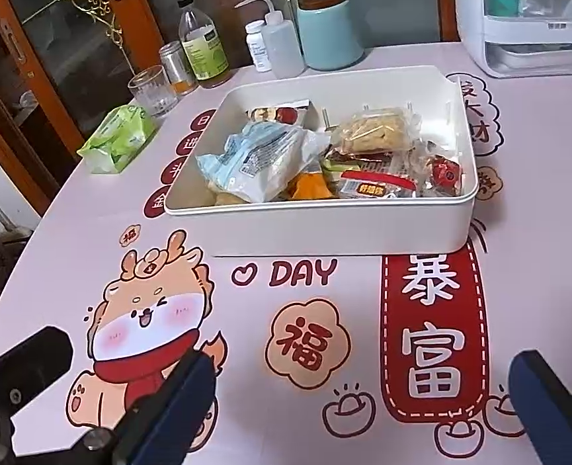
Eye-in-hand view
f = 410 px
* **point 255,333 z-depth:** 0.38 m
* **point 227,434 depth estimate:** 0.32 m
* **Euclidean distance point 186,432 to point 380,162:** 0.38 m
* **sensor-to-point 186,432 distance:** 0.09 m
